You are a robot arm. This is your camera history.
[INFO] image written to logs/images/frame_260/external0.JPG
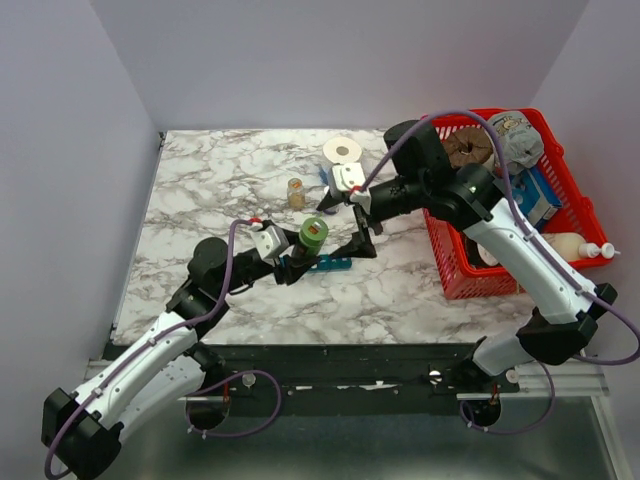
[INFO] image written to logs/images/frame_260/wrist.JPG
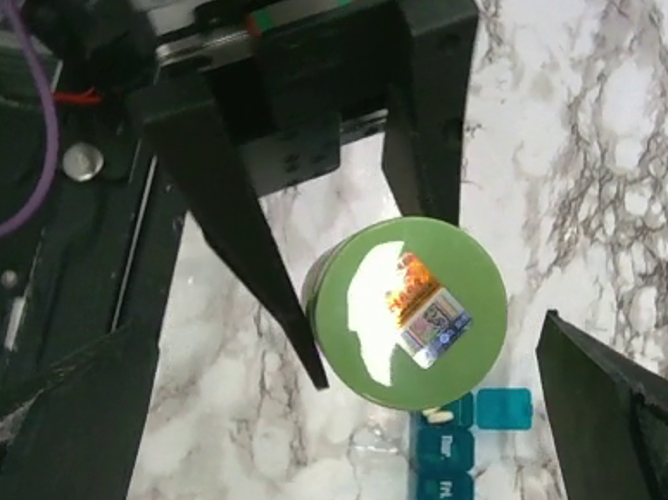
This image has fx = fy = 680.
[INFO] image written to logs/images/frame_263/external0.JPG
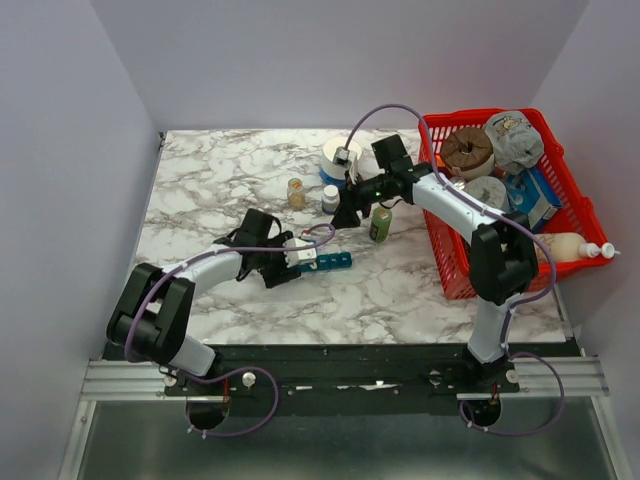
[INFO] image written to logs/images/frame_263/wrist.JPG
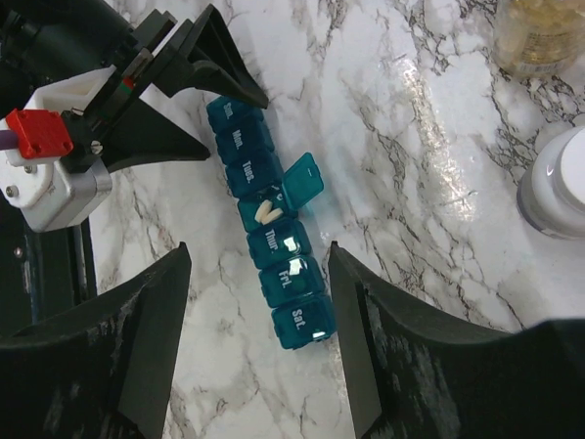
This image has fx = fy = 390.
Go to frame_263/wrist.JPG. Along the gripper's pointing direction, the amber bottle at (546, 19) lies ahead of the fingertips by 10.4 cm.
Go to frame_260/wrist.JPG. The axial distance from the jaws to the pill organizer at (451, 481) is 9.4 cm.
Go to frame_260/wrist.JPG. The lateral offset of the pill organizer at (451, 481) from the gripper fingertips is 6.0 cm to the right.
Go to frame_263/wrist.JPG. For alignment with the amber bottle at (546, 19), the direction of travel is right.
